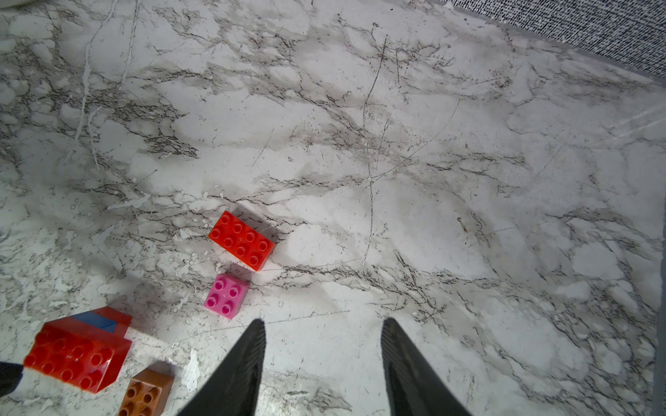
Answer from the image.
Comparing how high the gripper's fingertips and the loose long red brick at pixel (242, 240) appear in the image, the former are lower.
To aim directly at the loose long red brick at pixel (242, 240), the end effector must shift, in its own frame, down.
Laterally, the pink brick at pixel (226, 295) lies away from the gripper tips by 10cm left.
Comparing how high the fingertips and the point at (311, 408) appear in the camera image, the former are higher.
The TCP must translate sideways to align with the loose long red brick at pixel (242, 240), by 9cm left.
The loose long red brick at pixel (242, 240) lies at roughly 25cm from the camera.
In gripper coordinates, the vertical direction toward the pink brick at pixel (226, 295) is down.
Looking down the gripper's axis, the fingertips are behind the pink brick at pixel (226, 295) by 11cm.
